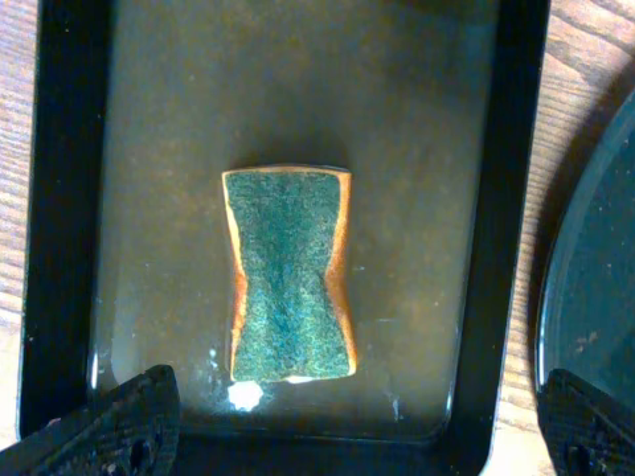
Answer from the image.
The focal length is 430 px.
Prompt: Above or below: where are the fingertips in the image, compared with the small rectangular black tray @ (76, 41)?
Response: below

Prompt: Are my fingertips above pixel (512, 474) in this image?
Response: yes

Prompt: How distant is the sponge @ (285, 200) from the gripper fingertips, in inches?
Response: 3.8

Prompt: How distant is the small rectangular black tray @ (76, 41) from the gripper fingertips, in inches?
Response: 6.8

